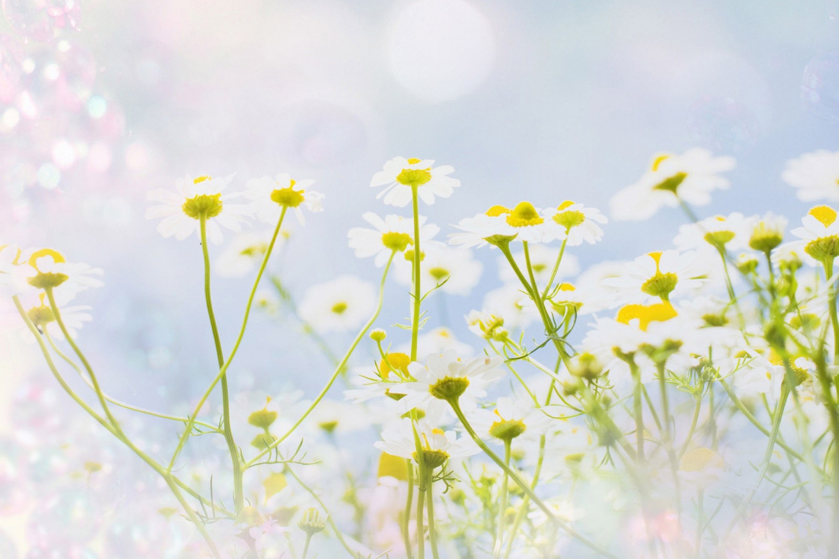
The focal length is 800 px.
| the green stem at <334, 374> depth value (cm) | 19 |
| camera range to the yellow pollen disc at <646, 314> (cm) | 17 |
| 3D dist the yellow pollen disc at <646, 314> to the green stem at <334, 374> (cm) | 7 |
